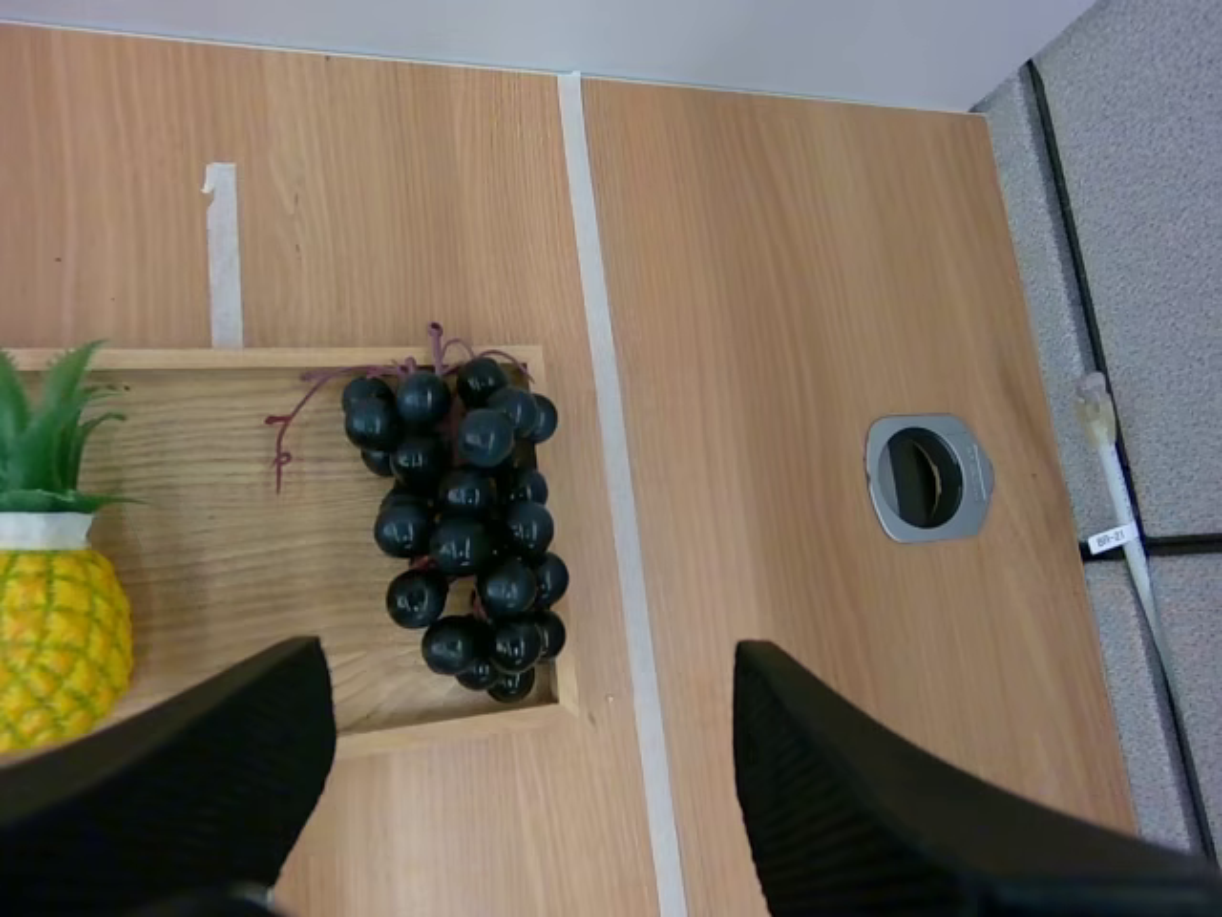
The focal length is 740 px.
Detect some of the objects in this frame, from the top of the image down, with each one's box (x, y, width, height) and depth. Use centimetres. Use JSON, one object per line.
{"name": "black grape bunch", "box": [342, 325, 227, 378], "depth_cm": 26.0}
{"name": "yellow toy pineapple", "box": [0, 342, 132, 411], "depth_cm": 22.7}
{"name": "wooden tray", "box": [82, 348, 495, 409], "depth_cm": 28.8}

